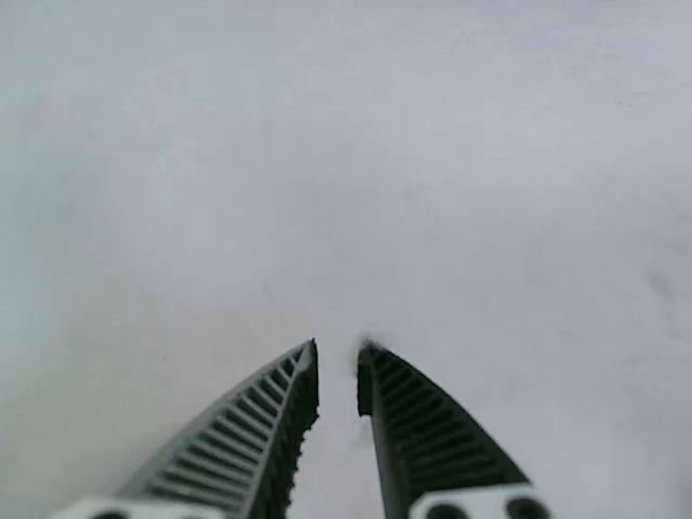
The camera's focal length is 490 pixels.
Camera-to-pixel (635, 377) range? [meters]
=> 0.167
What distance is pixel (451, 160) from the camera at? [meters]
=> 0.187
how far between pixel (549, 399) and pixel (635, 377)
[meters]
=> 0.031
